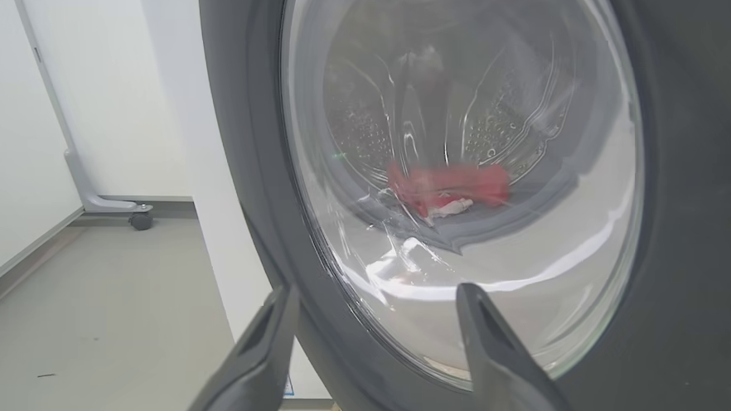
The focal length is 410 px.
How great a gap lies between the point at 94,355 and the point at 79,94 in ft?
2.009

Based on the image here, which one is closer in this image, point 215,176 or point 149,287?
point 215,176

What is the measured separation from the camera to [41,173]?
945 mm

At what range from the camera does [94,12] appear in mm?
855

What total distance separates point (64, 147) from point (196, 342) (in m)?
0.661

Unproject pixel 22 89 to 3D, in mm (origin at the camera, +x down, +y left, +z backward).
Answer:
(-257, 755, -883)

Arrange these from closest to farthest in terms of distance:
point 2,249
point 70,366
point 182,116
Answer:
point 182,116 → point 70,366 → point 2,249

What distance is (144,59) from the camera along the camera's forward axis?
89.4 cm

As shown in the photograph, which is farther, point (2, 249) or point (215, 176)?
point (2, 249)

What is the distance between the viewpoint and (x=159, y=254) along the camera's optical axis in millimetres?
956

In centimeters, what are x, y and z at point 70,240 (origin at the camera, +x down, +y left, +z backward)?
(9.1, 75.0, -101.8)

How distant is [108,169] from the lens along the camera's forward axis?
103.3 cm

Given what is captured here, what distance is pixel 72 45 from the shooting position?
892mm

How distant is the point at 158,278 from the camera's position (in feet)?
2.872

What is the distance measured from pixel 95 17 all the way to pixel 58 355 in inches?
26.89

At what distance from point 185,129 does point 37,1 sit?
30.58 inches

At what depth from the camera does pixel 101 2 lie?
846 mm

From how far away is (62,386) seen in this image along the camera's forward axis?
2.049 ft

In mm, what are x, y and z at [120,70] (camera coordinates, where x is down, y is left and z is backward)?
(-299, 547, -910)

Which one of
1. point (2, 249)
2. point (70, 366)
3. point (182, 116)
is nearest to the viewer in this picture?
point (182, 116)

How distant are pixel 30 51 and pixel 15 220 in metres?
0.377

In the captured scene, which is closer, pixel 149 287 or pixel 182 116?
pixel 182 116

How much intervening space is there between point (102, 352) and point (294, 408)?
0.371 m
